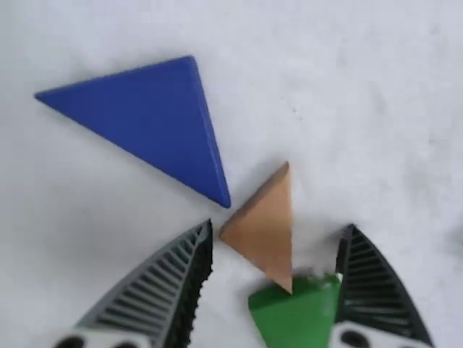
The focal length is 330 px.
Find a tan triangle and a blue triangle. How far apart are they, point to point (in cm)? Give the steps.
Tan triangle: pixel (257, 230), depth ≈ 10.6 cm
Blue triangle: pixel (148, 109), depth ≈ 9.0 cm
Offset across the image ≈ 4.8 cm
Depth offset = 10.6 - 9.0 = 1.6 cm
Total distance = sqrt(offset across the image^2 + depth offset^2) = sqrt(4.8^2 + 1.6^2) = 5.1 cm
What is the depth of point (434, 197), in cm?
10.9
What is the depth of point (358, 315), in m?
0.081
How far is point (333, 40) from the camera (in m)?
0.091
